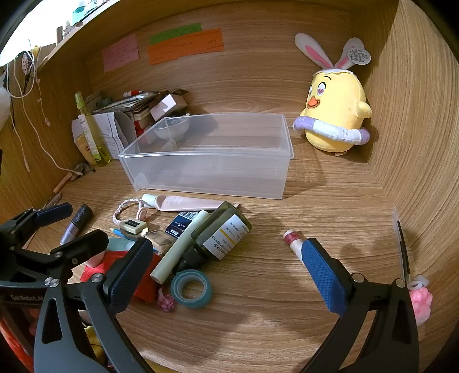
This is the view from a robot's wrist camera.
Getting the dark green bottle to the yellow chick plush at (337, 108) means moving it which way on screen, right or left?
Right.

Pick the yellow chick plush as your reference: is the teal tape roll to the left or to the right in the frame?
Left.

Is the dark green bottle narrow enough to go between the gripper's fingers at their full opening of 0.02 metres? (yes/no)
No.

Answer up or down. In the frame, which way is the yellow chick plush from the dark green bottle?
Up.

To get the teal tape roll onto the yellow chick plush, is the required image direction down or up?
Up.

